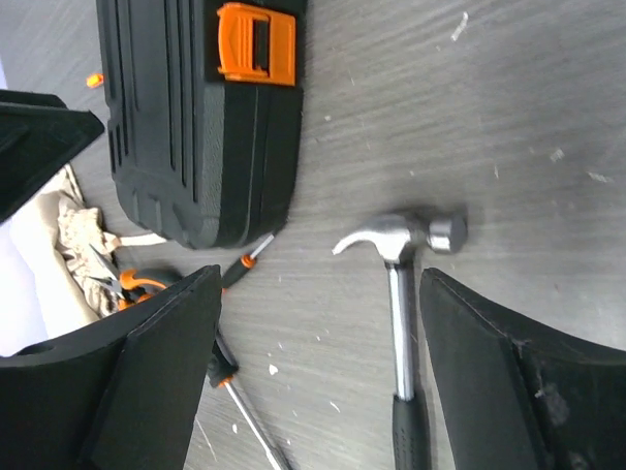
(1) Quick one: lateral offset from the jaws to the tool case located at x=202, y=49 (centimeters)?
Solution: Should be 5.9 cm to the left.
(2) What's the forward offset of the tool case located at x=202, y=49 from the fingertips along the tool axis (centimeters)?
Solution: 11.6 cm ahead.
